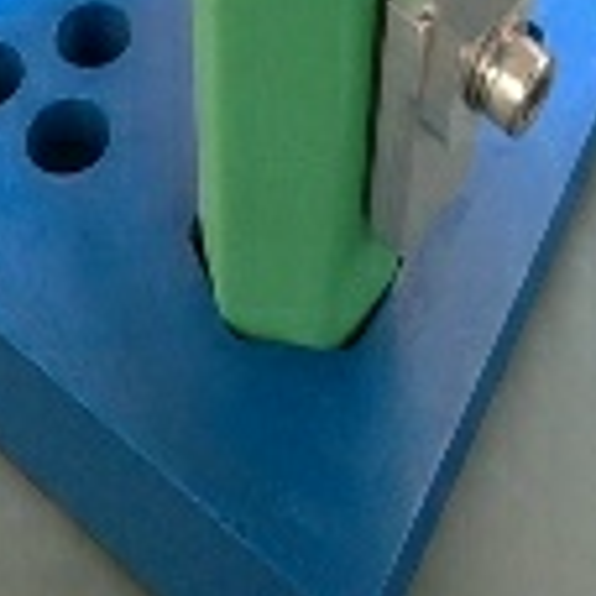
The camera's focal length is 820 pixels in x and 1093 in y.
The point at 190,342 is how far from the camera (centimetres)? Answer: 15.9 cm.
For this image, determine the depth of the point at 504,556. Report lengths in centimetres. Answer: 18.9 cm.
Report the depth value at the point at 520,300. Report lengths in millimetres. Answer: 182 mm.
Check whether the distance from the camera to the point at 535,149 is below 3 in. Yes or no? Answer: No.
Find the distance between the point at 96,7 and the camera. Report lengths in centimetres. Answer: 19.8 cm.
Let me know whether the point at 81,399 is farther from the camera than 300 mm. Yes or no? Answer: No.
